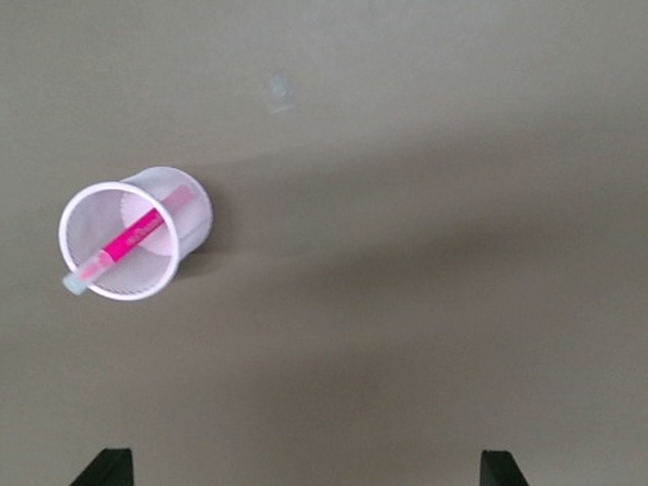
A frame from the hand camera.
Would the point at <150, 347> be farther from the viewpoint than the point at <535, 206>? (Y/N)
Y
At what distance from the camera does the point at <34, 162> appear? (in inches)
Roughly 20.6 inches.
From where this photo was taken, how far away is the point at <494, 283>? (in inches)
20.3 inches from the camera.
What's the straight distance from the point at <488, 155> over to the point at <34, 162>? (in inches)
Best guess: 15.5 inches.
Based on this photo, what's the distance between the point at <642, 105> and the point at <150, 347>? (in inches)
~19.0 inches
